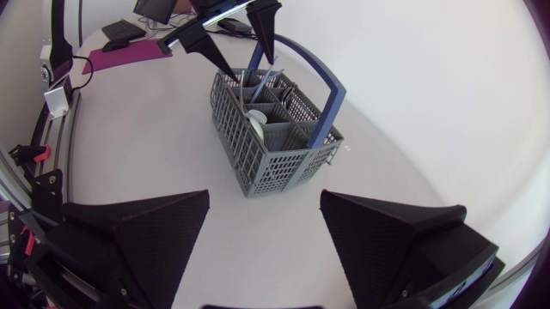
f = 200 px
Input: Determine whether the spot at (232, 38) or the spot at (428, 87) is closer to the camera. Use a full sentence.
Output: Between the spot at (232, 38) and the spot at (428, 87), the one more in the foreground is the spot at (428, 87).
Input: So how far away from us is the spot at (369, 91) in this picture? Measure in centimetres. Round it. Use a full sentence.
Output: From where the picture was taken, the spot at (369, 91) is about 66 cm away.
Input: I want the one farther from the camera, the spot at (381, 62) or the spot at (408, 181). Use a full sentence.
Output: Out of the spot at (381, 62) and the spot at (408, 181), the one further from the camera is the spot at (381, 62).
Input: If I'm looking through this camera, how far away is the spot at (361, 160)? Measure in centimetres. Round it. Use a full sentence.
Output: The spot at (361, 160) lies at roughly 48 cm from the camera.
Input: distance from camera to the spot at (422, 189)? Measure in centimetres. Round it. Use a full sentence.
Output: The depth of the spot at (422, 189) is 49 cm.
